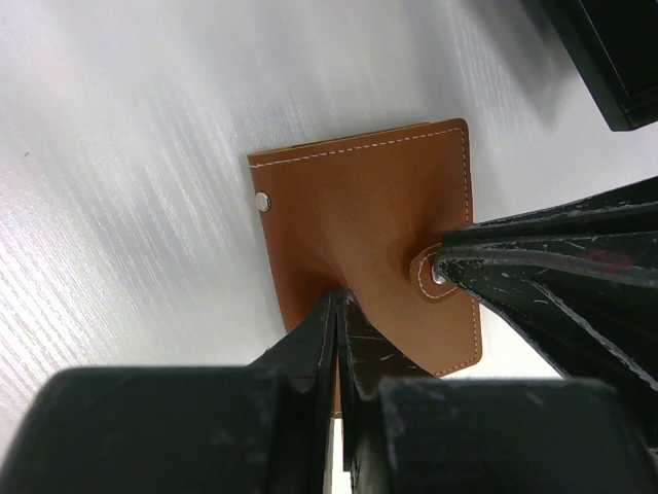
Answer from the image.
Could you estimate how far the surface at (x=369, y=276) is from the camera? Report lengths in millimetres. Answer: 152 mm.
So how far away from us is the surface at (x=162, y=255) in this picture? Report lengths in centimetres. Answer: 13.6 cm.
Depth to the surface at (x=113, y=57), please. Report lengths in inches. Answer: 4.6 in.
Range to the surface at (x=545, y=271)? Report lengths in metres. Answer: 0.109 m.
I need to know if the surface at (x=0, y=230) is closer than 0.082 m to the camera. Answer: No.
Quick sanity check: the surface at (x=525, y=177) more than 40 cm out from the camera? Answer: No.
